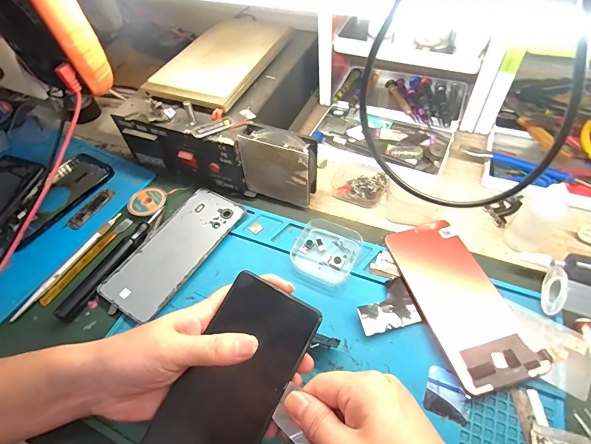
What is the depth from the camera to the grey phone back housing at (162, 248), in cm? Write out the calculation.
Edge pixels: (110, 312), (224, 197)
True span across the line of sight ≈ 17.8 cm
Apparent span = √((224 - 110)² + (312 - 197)²) = 162 px
Focal length ≈ 340 px
Depth = focal length × true span / apparent span = 340 × 17.8 / 162 = 37.4 cm
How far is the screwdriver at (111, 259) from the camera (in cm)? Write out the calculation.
Edge pixels: (163, 207), (60, 320)
True span across the line of sight ≈ 16.4 cm
Apparent span = √((163 - 60)² + (320 - 207)²) = 153 px
Depth = focal length × true span / apparent span = 340 × 16.4 / 153 = 36.4 cm
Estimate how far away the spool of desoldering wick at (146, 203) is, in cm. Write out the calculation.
Edge pixels: (130, 214), (163, 189)
True span across the line of sight ≈ 5.0 cm
Apparent span = √((163 - 130)² + (214 - 189)²) = 41 px
Depth = focal length × true span / apparent span = 340 × 5.0 / 41 = 41.5 cm
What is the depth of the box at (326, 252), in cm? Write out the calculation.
Edge pixels: (296, 239), (353, 266)
True span across the line of sight ≈ 6.6 cm
Apparent span = √((353 - 296)² + (266 - 239)²) = 63 px
Depth = focal length × true span / apparent span = 340 × 6.6 / 63 = 35.6 cm
